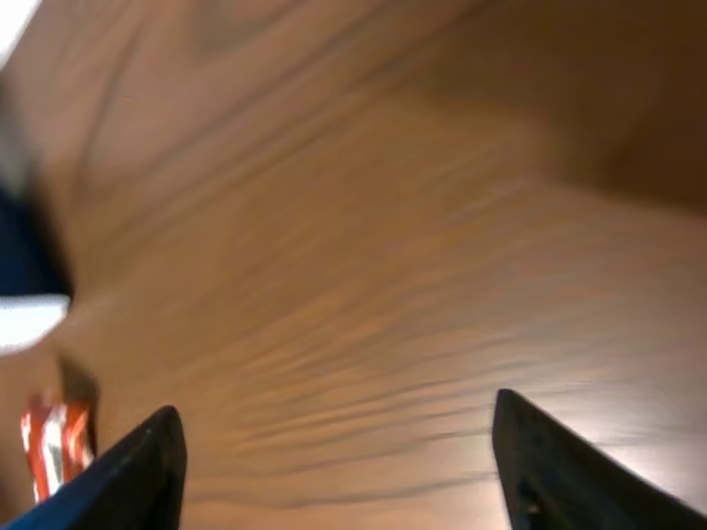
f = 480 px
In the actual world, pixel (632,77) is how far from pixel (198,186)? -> 16.8 cm
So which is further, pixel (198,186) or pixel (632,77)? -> Pixel (198,186)
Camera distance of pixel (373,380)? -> 18.6 cm
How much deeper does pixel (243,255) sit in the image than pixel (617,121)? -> 7.9 cm
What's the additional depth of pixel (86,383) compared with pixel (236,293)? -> 8.8 cm
